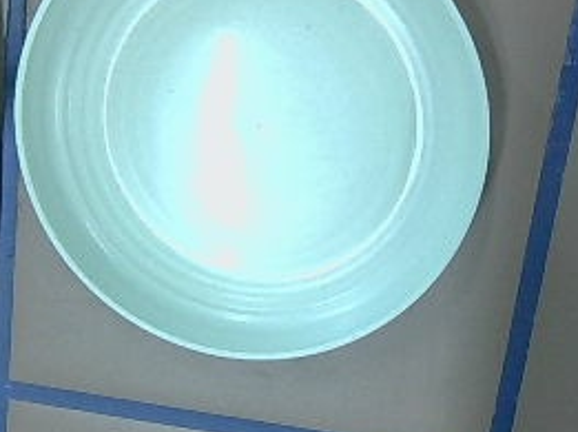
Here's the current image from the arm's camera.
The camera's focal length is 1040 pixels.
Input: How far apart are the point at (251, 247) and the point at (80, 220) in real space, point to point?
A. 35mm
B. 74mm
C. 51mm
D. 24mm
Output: B. 74mm
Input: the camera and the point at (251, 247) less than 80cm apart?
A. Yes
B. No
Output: A. Yes
